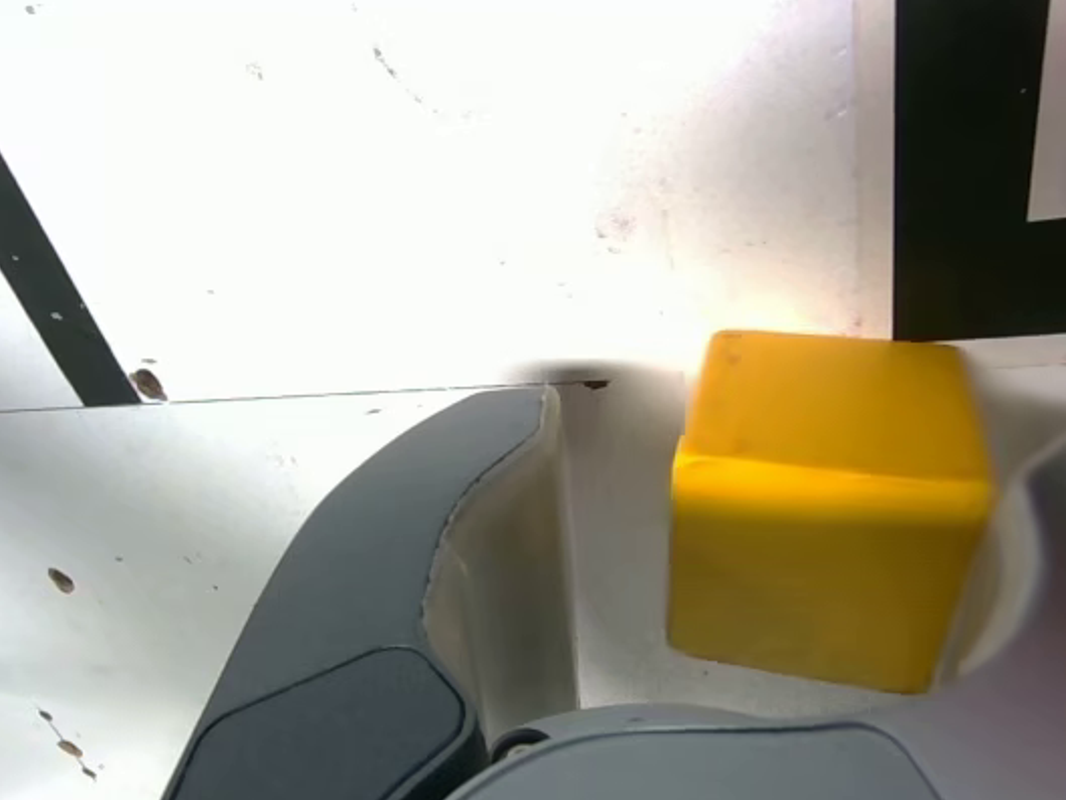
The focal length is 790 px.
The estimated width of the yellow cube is 0.038 metres.
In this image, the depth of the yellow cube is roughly 0.100 metres.
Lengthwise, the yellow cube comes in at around 0.054 metres.
